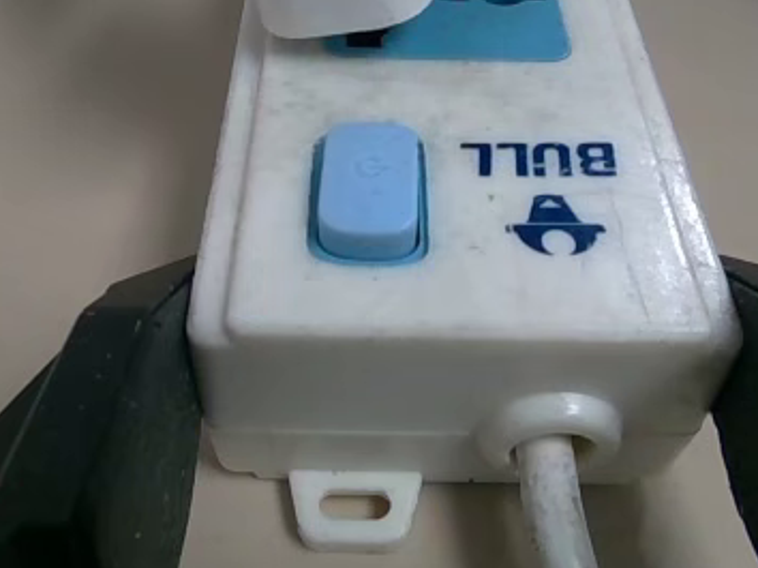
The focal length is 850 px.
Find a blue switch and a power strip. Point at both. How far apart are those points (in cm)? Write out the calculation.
Blue switch: pixel (369, 174), depth ≈ 9.2 cm
Power strip: pixel (459, 264), depth ≈ 8.9 cm
Offset in the image plane ≈ 1.3 cm
Depth offset = 9.2 - 8.9 = 0.3 cm
Total distance = √(offset in the image plane² + depth offset²) = √(1.3² + 0.3²) = 1.3 cm
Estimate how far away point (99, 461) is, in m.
0.06
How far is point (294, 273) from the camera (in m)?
0.09
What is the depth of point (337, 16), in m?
0.10
